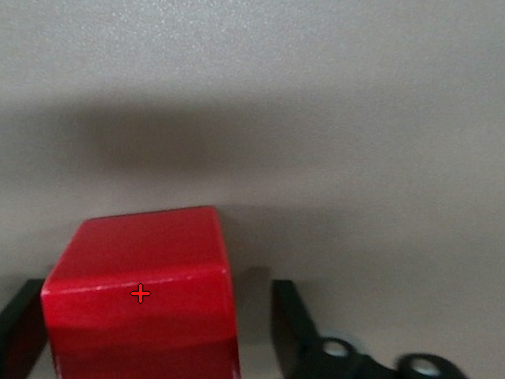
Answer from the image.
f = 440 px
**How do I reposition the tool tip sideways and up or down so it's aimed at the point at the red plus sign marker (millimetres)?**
left 2; up 23

